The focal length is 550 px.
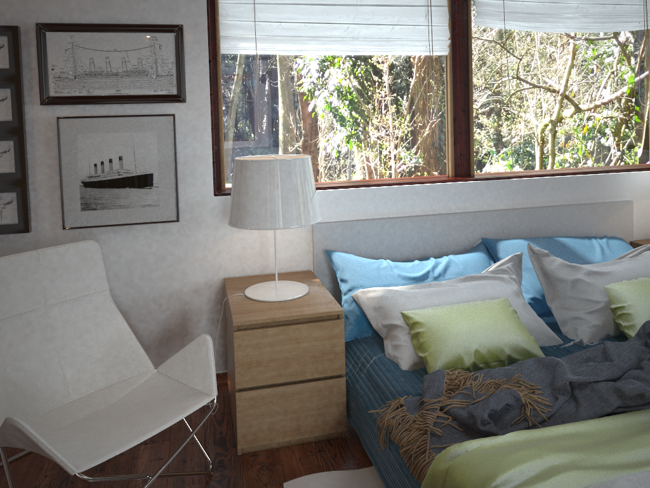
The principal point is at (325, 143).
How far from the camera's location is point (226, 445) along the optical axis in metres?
2.16

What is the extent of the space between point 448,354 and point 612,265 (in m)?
1.10

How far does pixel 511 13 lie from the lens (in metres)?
3.09

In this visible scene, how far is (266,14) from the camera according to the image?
9.15 ft

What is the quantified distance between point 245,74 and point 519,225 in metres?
1.67

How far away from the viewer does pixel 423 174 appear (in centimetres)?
305

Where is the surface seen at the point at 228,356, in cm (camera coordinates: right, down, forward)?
(-43, 95, 247)

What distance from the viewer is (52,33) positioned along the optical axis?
243 cm

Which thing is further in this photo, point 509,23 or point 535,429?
point 509,23

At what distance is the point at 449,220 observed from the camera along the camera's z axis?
9.50 ft

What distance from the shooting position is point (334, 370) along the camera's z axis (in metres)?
2.15

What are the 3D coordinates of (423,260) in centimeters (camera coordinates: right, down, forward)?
(49, 58, 274)

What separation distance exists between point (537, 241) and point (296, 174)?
141cm

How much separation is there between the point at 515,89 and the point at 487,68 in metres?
0.21

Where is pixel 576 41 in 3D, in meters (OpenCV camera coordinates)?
(1.47, -0.60, 3.25)

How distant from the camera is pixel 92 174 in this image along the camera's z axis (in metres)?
2.48

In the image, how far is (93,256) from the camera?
2224mm

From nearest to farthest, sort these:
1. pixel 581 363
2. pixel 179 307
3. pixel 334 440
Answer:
pixel 581 363 → pixel 334 440 → pixel 179 307

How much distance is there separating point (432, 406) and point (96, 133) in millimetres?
1777

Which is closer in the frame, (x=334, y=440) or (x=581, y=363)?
(x=581, y=363)

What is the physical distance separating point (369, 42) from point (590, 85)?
4.60 ft

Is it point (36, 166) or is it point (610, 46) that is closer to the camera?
point (36, 166)

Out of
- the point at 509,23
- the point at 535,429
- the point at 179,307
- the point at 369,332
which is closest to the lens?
the point at 535,429
